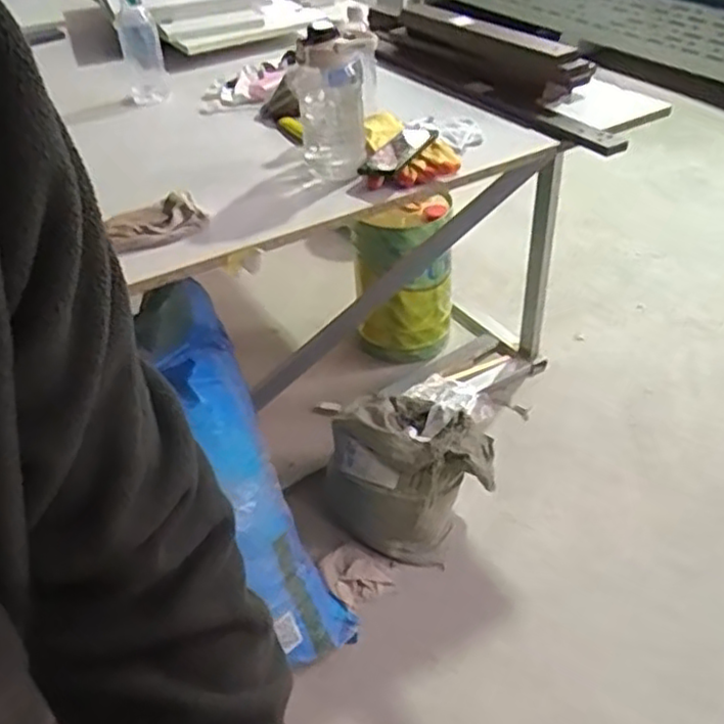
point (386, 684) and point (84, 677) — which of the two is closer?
point (84, 677)

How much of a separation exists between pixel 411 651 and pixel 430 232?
1.005 meters

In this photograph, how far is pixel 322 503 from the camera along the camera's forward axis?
1681 mm

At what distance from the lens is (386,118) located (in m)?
1.375

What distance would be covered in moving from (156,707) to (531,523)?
1.398 m

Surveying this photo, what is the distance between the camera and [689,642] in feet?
4.609

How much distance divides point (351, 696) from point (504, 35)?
1376 mm

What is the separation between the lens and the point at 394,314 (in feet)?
6.642

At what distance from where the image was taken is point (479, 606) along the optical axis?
1492mm

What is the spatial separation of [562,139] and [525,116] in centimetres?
11.8

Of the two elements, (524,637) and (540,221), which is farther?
(540,221)

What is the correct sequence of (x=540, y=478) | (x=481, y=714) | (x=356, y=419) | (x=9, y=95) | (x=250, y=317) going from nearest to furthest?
1. (x=9, y=95)
2. (x=481, y=714)
3. (x=356, y=419)
4. (x=540, y=478)
5. (x=250, y=317)

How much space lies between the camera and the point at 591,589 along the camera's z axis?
1.510 meters

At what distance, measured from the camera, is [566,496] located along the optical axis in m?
1.756

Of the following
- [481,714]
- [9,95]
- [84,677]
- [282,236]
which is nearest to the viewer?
[9,95]

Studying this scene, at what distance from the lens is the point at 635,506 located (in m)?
1.704

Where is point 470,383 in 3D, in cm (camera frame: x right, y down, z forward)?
(29.0, 5.9, 194.3)

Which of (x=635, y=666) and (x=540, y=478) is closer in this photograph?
(x=635, y=666)

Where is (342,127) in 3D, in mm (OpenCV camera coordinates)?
(-34, -396, 1230)

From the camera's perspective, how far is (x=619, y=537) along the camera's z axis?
5.299ft

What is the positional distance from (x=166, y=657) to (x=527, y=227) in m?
1.844

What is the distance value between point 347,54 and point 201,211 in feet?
1.115

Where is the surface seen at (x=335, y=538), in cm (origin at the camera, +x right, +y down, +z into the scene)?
(-5.8, 39.5, 163.2)
